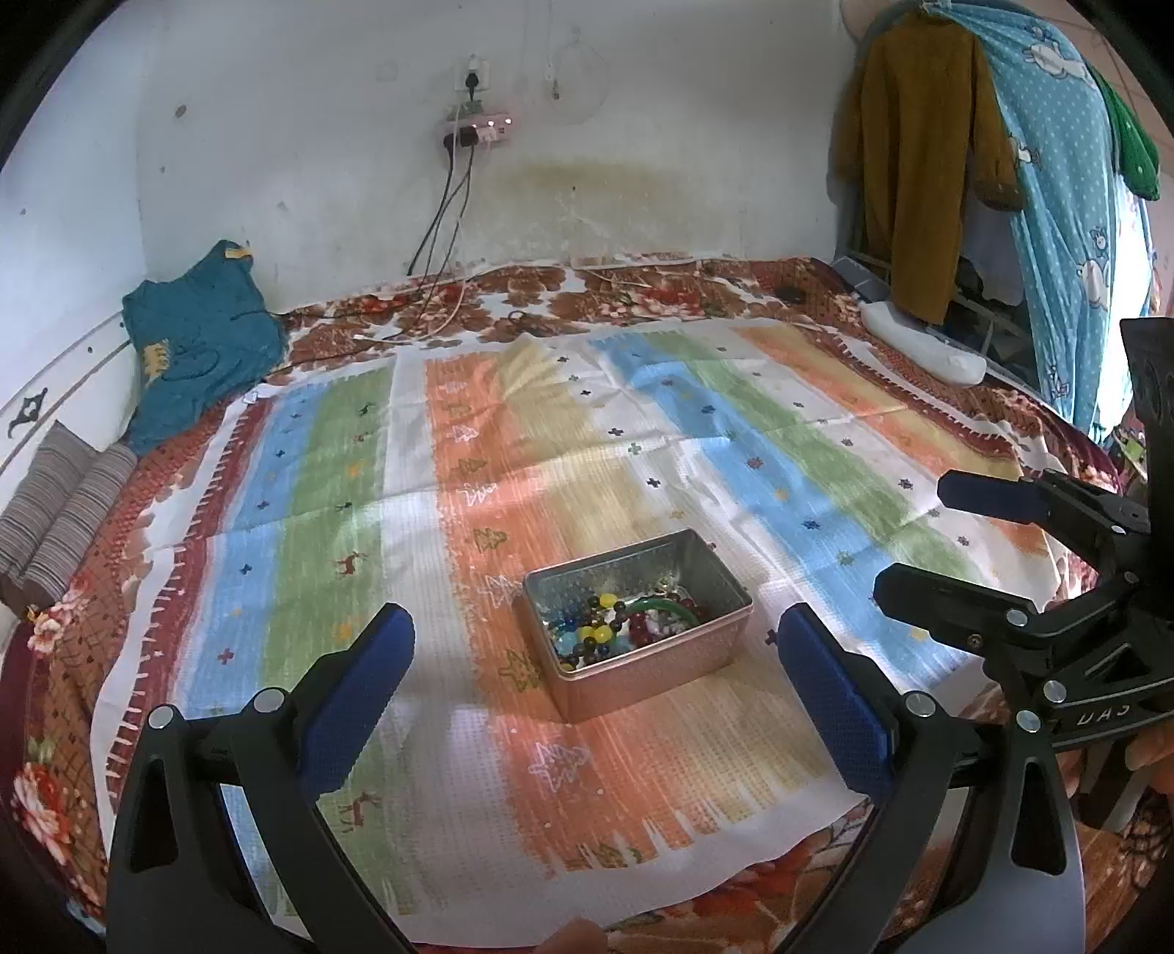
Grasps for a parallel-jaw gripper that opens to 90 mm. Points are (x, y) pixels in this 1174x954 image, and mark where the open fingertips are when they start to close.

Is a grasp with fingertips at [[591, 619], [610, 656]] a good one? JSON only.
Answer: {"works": true}

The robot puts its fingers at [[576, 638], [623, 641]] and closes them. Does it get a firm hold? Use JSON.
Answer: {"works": false, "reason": "slips"}

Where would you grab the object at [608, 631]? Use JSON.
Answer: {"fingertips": [[589, 623], [621, 649]]}

